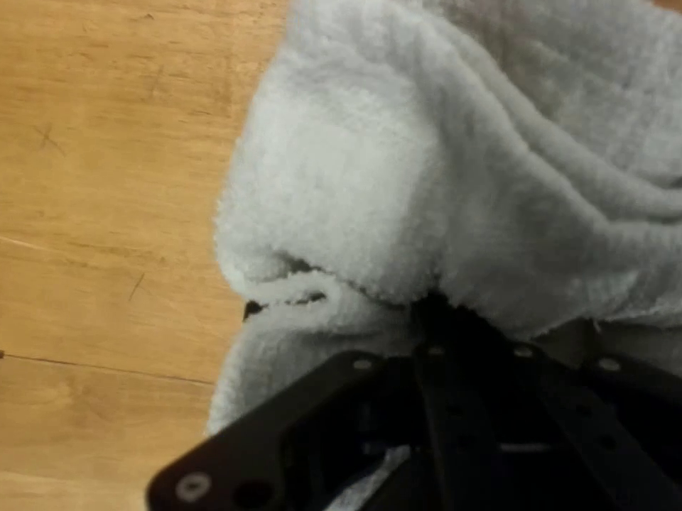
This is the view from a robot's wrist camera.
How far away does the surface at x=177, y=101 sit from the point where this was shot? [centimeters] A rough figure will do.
27 cm

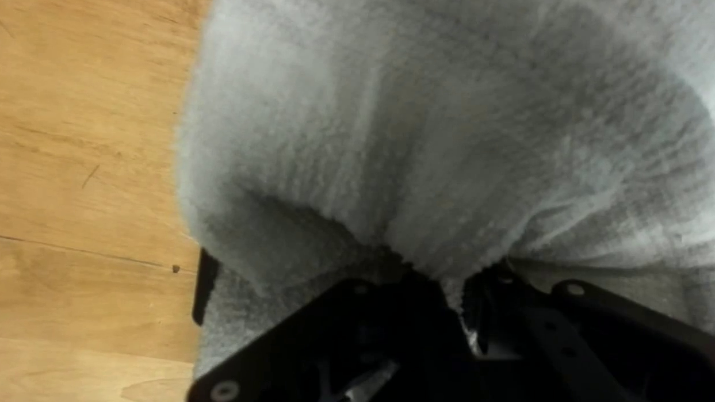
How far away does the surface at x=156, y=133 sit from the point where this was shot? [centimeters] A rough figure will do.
24 cm

